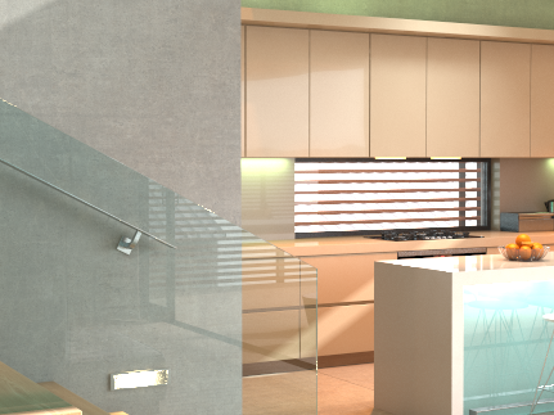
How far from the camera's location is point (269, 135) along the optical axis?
8210 mm

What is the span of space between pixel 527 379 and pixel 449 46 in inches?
125

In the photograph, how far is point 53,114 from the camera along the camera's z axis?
516 cm

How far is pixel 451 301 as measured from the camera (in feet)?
20.4

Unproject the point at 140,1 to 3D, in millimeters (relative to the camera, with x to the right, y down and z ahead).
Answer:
(-636, -962, 5330)

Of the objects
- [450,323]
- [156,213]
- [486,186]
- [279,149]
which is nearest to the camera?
[156,213]

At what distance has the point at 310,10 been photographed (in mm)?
8779

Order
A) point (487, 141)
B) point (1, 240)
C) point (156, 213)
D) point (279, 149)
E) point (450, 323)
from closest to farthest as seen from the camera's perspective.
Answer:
point (1, 240) < point (156, 213) < point (450, 323) < point (279, 149) < point (487, 141)

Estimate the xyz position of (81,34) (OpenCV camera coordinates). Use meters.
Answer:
(-0.89, -0.79, 5.21)

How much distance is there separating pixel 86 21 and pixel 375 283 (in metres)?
2.61

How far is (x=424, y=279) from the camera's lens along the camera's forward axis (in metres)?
6.45

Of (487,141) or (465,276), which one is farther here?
(487,141)

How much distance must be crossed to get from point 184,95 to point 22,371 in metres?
2.02

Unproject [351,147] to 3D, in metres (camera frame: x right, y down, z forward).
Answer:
(0.56, -0.46, 8.54)

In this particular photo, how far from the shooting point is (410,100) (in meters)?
8.77

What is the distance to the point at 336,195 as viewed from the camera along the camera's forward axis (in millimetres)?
9120

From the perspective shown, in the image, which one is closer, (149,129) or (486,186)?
(149,129)

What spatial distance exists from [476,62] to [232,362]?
5488 mm

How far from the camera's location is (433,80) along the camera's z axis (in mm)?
8859

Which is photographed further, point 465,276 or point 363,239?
point 363,239

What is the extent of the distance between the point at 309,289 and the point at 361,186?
501 cm

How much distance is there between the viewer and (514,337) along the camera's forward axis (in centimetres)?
665

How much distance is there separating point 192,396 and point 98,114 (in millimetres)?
1694
